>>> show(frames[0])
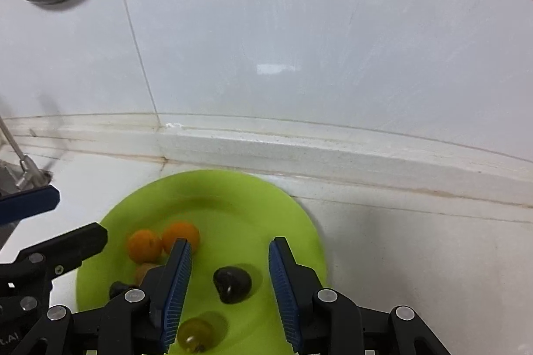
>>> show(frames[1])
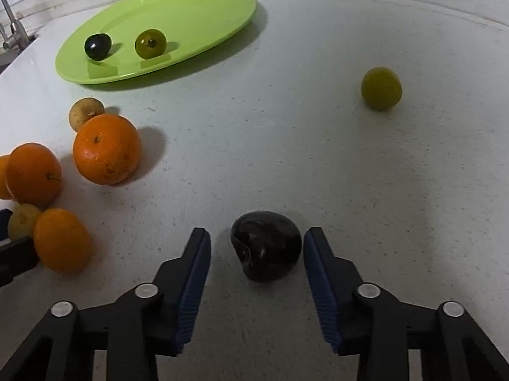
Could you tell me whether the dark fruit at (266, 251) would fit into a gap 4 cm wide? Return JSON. {"value": true}
